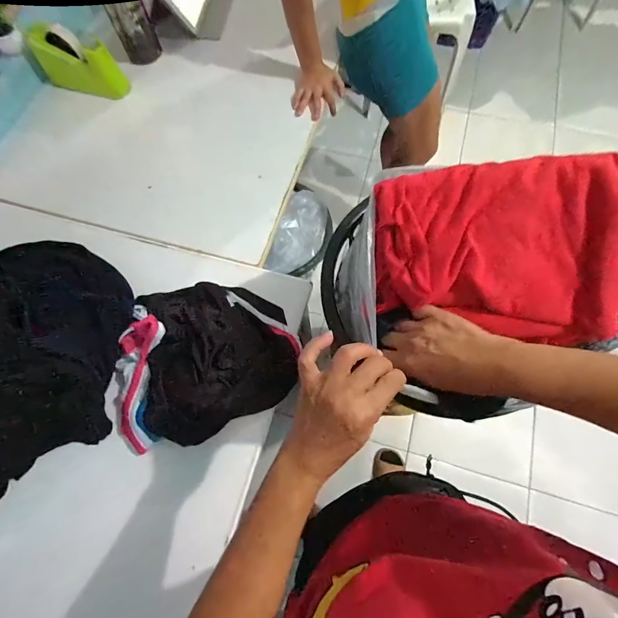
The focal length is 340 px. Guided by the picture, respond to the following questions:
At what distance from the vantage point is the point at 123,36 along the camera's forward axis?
824mm

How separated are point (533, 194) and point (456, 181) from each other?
0.070 m

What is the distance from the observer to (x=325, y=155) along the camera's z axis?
5.354ft

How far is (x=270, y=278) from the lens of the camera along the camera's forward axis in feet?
2.193

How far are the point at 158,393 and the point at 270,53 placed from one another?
2.773 feet

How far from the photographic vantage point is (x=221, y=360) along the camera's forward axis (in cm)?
54.1

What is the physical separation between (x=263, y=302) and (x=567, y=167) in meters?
0.466

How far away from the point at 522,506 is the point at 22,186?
1650 mm

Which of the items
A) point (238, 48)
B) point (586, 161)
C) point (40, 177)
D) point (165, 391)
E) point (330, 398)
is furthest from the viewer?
point (238, 48)

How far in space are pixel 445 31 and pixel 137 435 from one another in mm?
1815

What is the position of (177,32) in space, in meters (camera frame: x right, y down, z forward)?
(-0.344, -0.723, 0.896)

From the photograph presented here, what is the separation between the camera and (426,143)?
3.334 feet

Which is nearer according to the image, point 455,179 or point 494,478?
point 455,179

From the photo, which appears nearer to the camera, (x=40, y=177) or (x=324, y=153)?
(x=40, y=177)

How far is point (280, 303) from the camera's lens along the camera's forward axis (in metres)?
0.670

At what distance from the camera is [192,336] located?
53.0cm

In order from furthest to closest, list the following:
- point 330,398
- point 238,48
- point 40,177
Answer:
point 238,48, point 40,177, point 330,398

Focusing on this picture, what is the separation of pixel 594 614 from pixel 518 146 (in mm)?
2087

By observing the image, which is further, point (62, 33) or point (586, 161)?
point (62, 33)

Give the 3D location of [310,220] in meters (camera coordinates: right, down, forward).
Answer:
(0.005, -0.305, 1.178)

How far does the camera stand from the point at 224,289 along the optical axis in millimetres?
610

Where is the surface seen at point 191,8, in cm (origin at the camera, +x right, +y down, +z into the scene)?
(-30.2, -77.5, 88.3)

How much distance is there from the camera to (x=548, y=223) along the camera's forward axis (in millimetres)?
326
